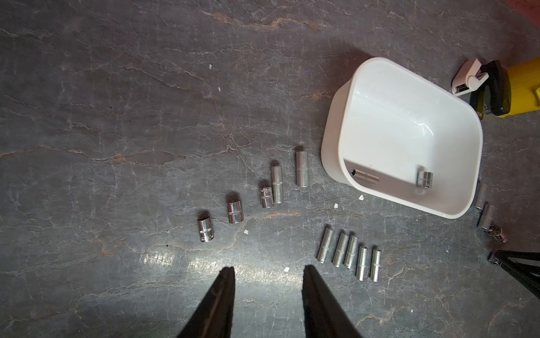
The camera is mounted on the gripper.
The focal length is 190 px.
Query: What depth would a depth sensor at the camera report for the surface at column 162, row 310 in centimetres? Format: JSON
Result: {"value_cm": 22.9}
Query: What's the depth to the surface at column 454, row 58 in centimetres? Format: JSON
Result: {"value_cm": 37.0}
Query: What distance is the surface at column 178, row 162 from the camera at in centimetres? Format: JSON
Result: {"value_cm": 23.7}
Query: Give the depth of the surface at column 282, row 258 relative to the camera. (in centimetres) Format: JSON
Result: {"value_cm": 27.1}
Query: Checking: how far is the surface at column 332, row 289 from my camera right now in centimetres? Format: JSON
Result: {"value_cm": 29.2}
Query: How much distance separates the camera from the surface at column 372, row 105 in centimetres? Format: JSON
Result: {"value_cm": 31.0}
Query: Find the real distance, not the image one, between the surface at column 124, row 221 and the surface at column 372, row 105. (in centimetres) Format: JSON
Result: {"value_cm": 38.2}
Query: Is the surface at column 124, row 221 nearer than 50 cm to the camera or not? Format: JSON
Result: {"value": true}
